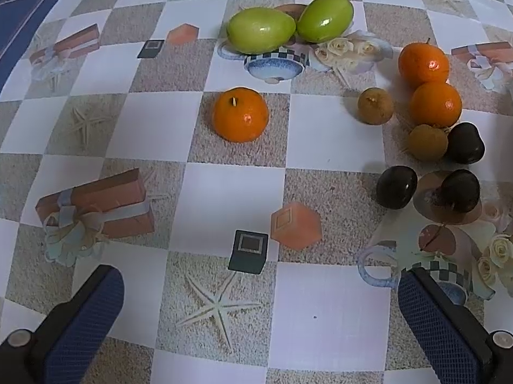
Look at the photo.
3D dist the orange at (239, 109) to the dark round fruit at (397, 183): 10.4 cm
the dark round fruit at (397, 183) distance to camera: 17.8 cm
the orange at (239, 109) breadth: 3.5 cm
